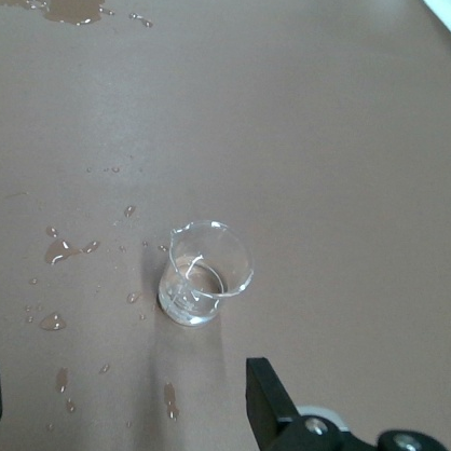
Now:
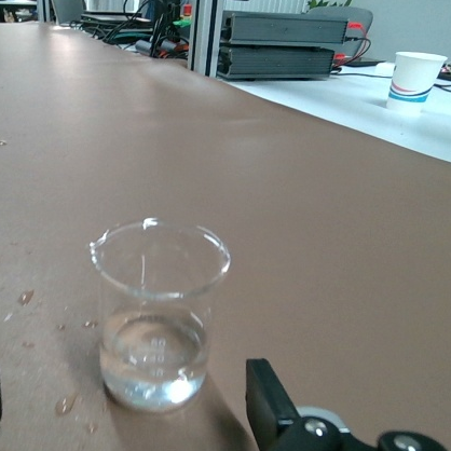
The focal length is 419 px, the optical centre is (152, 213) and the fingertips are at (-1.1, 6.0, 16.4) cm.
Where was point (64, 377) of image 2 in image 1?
[137, 279]
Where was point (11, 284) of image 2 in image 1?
[123, 195]
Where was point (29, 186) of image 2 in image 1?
[159, 92]
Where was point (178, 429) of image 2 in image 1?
[187, 337]
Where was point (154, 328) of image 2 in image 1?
[199, 272]
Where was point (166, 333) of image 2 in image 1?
[205, 279]
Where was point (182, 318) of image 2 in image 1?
[218, 272]
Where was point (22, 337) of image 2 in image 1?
[120, 241]
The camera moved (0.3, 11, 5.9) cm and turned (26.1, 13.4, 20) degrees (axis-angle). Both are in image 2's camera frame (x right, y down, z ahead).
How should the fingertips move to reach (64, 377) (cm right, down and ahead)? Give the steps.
In image 1: (137, 279)
Lens distortion: small
Corrected for the turn = (137, 279) rotated by (-26.1, -13.4, -20) degrees = (92, 531)
Shift in y = 531 − 377 = 154 px
Pixels from centre = 531 − 213 = 318 px
Depth = (focal length × move down − pixels from centre × move ahead) / shift = (419 × 11 − 318 × 5.9) / 154 = (4609 − 1876.2) / 154 = 2732.8 / 154 = 17.7 cm
Right of the camera = (x − centre x) × depth / focal length = (64 − 152) × 17.7 / 419 = -3.7 cm
Down from the camera = (y − centre y) × depth / focal length = (377 − 213) × 17.7 / 419 = 6.9 cm
From the fingertips = (right, down, depth) − fingertips = (-3.7, 6.9, 17.7) − (-1.1, 6.0, 16.4) = (-2.6, 0.9, 1.3) cm
Between the fingers? maybe
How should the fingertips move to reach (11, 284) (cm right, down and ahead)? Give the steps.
In image 1: (123, 195)
Lens distortion: small
Corrected for the turn = (123, 195) rotated by (-26.1, -13.4, -20) degrees = (45, 430)
Shift in y = 430 − 284 = 146 px
Pixels from centre = 430 − 213 = 217 px
Depth = (focal length × move down − pixels from centre × move ahead) / shift = (419 × 11 − 217 × 5.9) / 146 = (4609 − 1280.3) / 146 = 3328.7 / 146 = 22.8 cm
Right of the camera = (x − centre x) × depth / focal length = (11 − 152) × 22.8 / 419 = -7.7 cm
Down from the camera = (y − centre y) × depth / focal length = (284 − 213) × 22.8 / 419 = 3.9 cm
From the fingertips = (right, down, depth) − fingertips = (-7.7, 3.9, 22.8) − (-1.1, 6.0, 16.4) = (-6.6, -2.1, 6.4) cm
Between the fingers? no
